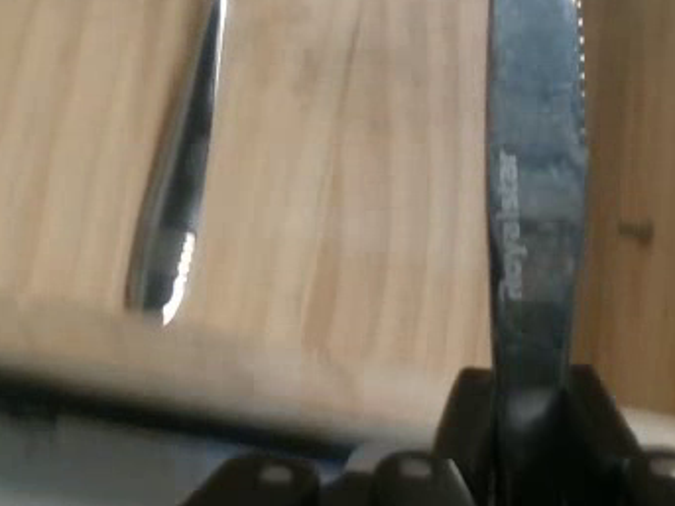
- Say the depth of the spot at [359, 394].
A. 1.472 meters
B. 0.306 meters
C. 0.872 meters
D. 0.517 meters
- B
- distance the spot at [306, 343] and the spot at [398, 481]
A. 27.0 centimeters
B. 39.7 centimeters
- A
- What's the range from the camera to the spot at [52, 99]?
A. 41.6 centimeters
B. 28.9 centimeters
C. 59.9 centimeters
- A
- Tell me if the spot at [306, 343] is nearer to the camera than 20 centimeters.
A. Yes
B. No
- B
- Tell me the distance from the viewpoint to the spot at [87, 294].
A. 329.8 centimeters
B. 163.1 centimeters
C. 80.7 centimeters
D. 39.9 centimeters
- D
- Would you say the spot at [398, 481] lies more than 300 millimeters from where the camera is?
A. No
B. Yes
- A
